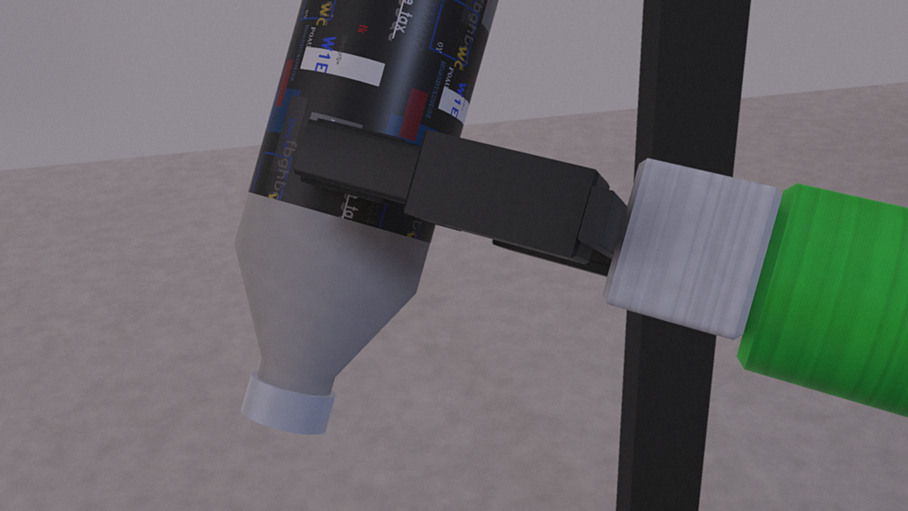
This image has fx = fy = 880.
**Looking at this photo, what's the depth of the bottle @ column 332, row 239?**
0.271m

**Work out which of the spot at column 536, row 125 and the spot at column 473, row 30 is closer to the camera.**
The spot at column 473, row 30

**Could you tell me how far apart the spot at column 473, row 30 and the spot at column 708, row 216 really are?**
0.104m

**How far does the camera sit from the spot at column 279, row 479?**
1.852m

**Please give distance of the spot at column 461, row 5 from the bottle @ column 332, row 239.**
0.085m

